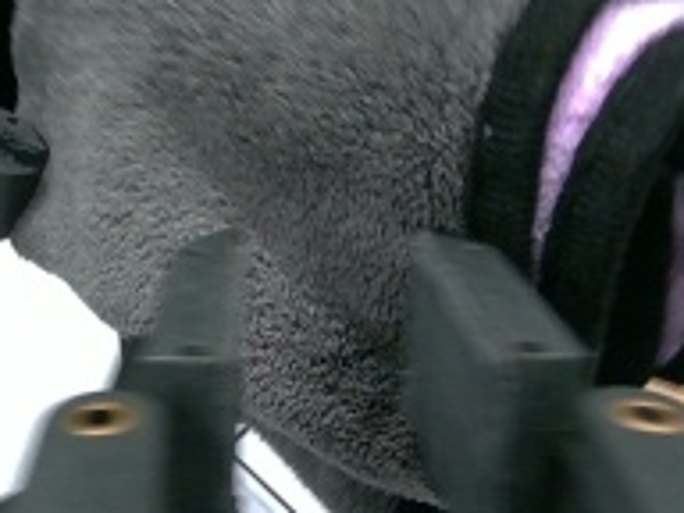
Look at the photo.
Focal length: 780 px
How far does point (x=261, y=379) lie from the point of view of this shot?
15.6 cm.
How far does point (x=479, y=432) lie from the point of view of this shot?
8.5 cm.
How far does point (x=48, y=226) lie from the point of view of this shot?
18.6 cm.
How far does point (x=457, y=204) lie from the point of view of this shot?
12.0 cm.
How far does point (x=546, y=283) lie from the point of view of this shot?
11.7 cm.
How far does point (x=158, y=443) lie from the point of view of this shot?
7.1 cm.
